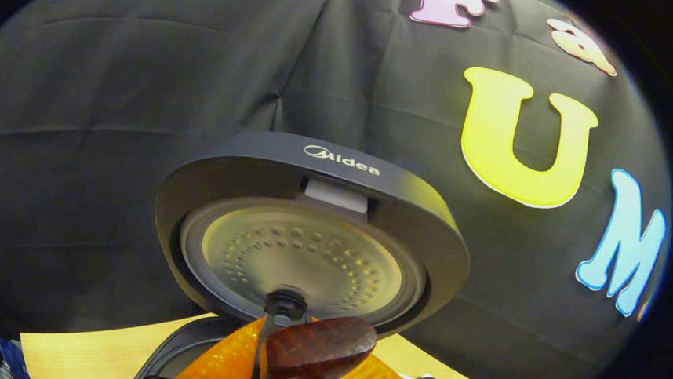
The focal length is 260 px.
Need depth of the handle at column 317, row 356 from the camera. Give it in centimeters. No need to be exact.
About 6 centimeters from the camera.

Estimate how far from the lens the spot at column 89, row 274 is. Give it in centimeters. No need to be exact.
I'd say 58 centimeters.

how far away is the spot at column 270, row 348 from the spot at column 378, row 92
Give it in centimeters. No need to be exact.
The distance is about 76 centimeters.

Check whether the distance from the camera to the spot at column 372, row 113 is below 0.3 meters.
No

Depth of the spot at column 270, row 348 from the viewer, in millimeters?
59 millimeters, roughly.

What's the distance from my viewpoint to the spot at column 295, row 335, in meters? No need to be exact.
It's about 0.06 meters away.

